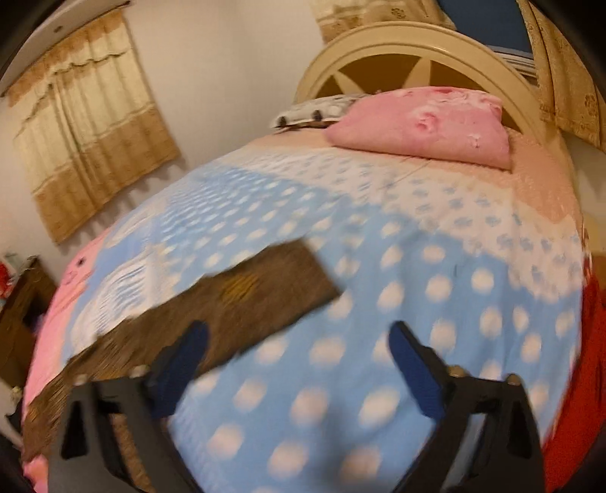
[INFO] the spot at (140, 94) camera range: 117.0 centimetres
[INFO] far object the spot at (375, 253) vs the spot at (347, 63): The spot at (347, 63)
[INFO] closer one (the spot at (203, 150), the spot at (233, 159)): The spot at (233, 159)
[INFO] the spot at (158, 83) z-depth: 123.0 centimetres
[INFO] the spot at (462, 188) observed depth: 32.3 centimetres
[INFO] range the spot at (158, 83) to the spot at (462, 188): 212.3 centimetres
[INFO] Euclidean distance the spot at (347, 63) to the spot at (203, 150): 138.9 centimetres
